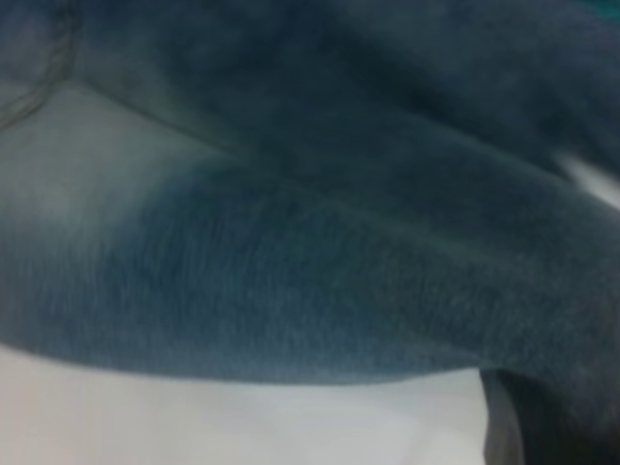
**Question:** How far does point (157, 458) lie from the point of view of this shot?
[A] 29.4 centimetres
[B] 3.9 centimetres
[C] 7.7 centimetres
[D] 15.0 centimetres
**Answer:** A

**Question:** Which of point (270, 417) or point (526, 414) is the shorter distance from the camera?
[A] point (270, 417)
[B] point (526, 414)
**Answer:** B

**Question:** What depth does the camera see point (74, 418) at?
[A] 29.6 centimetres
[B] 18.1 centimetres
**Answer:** A

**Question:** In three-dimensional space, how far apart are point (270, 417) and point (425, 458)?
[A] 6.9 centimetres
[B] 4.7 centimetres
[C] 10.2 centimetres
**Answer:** A

